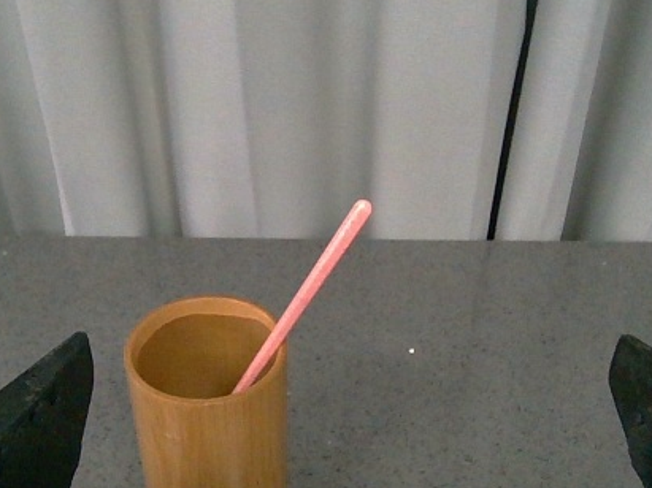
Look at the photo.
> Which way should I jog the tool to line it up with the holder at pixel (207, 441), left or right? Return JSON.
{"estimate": "left"}
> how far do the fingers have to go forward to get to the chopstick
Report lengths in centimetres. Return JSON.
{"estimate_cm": 16.3}
